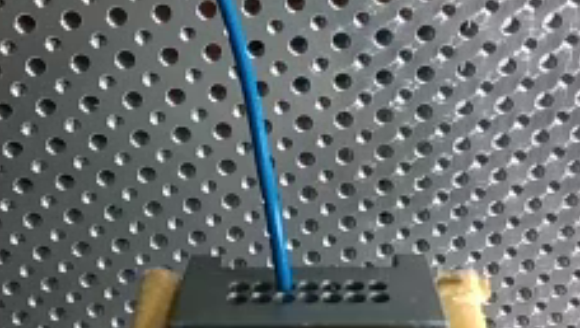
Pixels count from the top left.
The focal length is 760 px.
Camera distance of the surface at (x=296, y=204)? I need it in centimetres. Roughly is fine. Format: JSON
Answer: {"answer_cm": 40}
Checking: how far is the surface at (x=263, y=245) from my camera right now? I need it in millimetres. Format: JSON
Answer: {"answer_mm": 408}
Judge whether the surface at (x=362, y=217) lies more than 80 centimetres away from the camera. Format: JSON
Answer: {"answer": false}
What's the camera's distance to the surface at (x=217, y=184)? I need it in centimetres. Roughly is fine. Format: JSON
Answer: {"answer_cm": 39}
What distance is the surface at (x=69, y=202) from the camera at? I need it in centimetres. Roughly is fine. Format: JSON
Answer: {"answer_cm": 39}
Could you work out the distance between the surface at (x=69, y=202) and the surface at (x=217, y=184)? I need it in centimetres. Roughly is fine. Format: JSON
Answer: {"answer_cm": 7}
